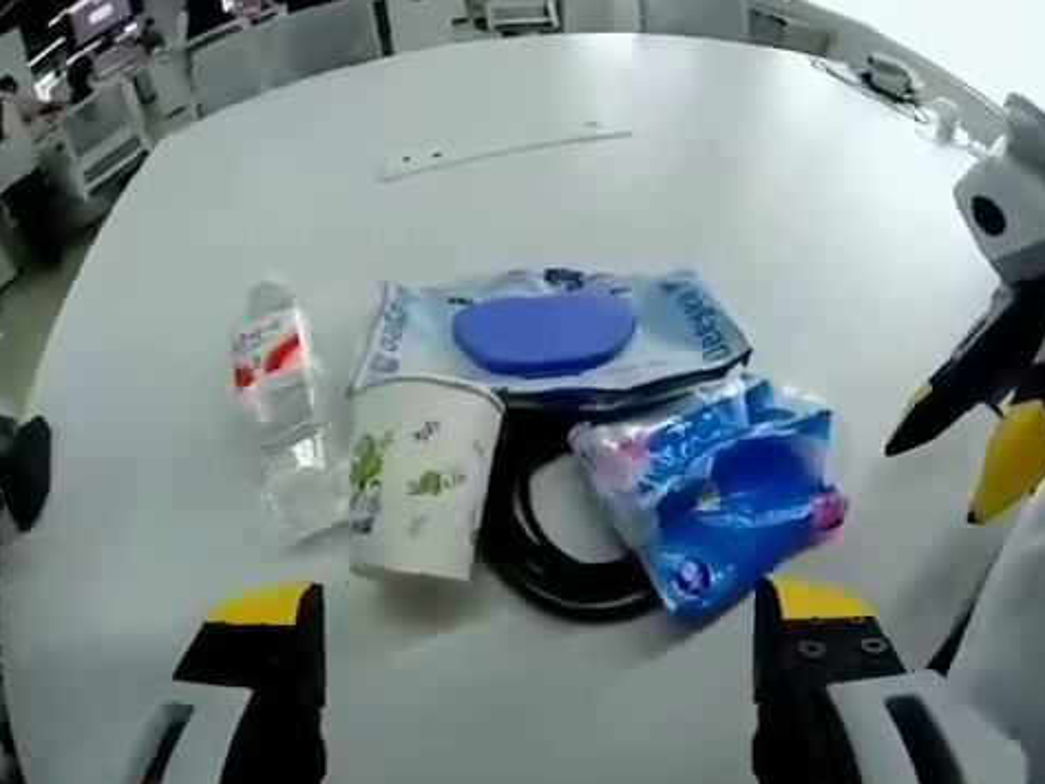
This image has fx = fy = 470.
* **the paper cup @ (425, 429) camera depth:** 7 inches.
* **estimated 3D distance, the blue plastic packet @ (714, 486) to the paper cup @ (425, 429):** 5 inches.
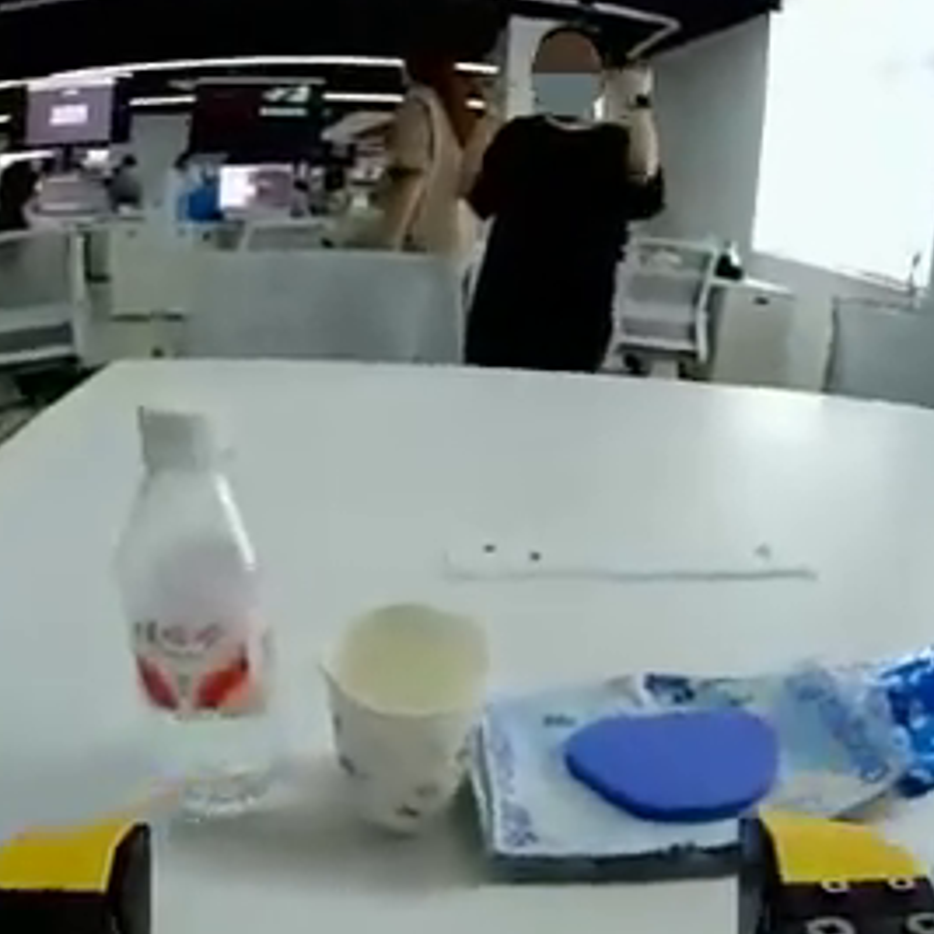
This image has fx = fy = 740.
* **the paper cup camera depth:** 11 inches.
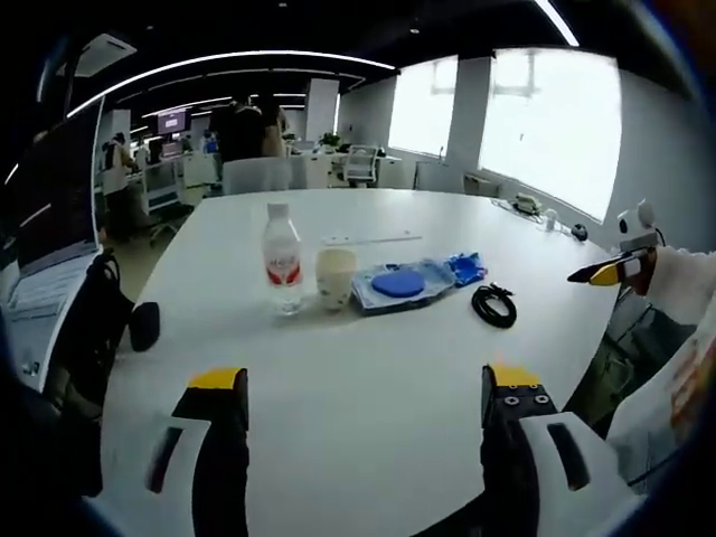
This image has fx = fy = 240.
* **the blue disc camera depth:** 18 inches.
